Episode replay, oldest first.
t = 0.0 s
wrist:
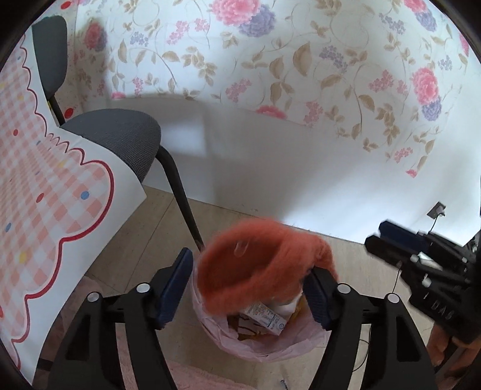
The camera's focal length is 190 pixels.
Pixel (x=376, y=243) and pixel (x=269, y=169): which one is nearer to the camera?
Pixel (x=376, y=243).
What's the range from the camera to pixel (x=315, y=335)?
23.8 centimeters.
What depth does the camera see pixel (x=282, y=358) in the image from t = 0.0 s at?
20.7 centimeters.
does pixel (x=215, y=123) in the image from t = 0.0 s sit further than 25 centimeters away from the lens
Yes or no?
Yes.
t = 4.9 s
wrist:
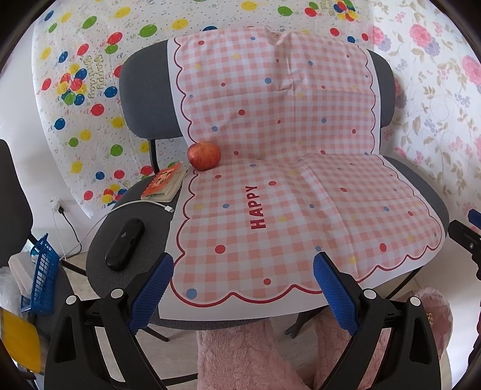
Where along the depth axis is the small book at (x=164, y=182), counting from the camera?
36.3 centimeters.
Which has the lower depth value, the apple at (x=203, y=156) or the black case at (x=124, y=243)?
The black case.
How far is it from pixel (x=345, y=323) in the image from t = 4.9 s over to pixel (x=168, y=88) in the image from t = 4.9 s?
49.0 centimeters.
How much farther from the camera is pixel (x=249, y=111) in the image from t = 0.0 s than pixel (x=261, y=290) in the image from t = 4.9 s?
21.3 centimeters.
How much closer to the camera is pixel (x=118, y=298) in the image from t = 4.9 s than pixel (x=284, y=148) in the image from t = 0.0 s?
41.9 centimeters.
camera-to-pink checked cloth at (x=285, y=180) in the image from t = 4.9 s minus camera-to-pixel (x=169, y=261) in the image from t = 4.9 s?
25.9 centimeters.
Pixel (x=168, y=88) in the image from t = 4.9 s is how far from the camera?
35.1 centimeters.
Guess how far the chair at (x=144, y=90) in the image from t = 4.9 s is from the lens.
34.4 centimeters.
